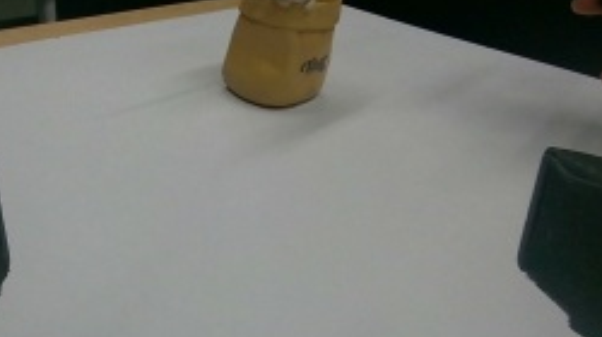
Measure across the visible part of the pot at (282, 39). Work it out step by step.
Physical span: about 7.5 cm
Opposite edges: (265, 107), (291, 4)
Span in pixels = sqrt((291 - 265)^2 + (107 - 4)^2) = 106 px
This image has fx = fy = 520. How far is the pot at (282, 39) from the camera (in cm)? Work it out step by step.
Depth = focal length * physical span / span in pixels = 520 * 7.5 / 106 = 36.8 cm
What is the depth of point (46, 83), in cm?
39.1
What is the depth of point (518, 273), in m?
0.26
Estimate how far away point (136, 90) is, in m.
0.40
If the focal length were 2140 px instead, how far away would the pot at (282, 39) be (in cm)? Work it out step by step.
Depth = focal length * physical span / span in pixels = 2140 * 7.5 / 106 = 151.4 cm
